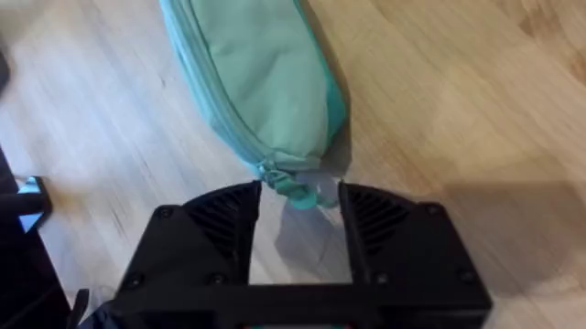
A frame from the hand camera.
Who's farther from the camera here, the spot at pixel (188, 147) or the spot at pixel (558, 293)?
the spot at pixel (188, 147)
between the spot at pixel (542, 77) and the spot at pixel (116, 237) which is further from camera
the spot at pixel (116, 237)
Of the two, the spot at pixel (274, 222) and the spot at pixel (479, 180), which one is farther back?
the spot at pixel (274, 222)
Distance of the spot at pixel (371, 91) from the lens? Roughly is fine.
around 22 cm
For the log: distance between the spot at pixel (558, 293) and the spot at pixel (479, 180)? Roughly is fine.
around 7 cm
